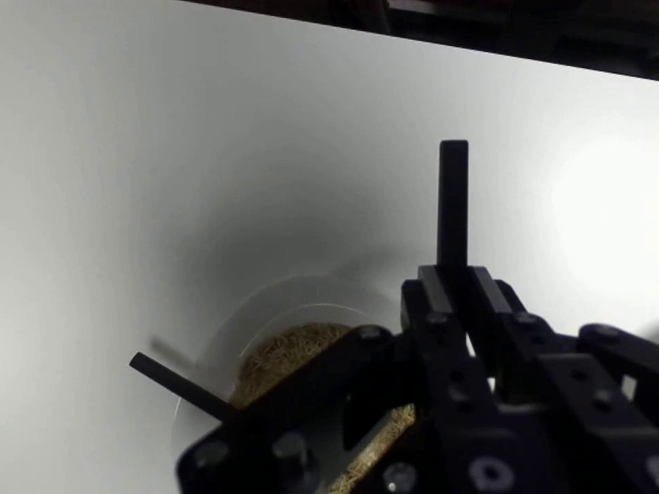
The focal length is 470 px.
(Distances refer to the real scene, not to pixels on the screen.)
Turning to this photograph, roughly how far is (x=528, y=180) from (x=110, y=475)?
0.406 m

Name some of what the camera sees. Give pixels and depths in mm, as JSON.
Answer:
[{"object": "spoon", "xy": [453, 200], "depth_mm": 163}]

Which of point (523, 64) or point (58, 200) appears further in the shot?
point (58, 200)

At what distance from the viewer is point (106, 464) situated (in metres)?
0.403

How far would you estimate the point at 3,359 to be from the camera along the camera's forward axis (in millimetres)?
418

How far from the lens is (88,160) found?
39.1cm

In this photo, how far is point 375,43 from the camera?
0.339m

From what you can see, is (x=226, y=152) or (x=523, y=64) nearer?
(x=523, y=64)

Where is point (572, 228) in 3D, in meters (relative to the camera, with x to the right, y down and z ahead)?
(0.170, -0.013, 0.316)

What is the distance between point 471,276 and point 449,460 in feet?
0.292

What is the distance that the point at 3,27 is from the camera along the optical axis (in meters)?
0.401

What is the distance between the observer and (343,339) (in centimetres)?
12.0

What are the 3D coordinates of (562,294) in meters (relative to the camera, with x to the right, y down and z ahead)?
(0.164, 0.034, 0.320)

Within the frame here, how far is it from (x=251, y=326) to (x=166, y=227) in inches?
4.34

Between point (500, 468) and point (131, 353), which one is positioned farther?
point (131, 353)

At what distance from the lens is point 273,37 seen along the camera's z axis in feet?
1.163

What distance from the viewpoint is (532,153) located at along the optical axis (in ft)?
1.048
